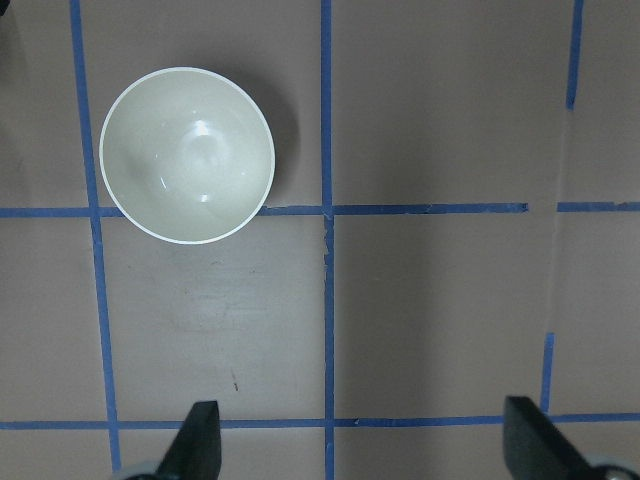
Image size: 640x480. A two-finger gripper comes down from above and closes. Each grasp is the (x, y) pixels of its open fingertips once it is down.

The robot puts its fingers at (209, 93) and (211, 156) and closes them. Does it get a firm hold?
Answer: No

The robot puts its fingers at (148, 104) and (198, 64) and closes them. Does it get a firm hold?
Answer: No

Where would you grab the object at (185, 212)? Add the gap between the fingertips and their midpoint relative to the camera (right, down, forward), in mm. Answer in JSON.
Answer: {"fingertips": [[92, 119], [150, 154]], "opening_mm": 60, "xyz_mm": [-185, -96, 426]}

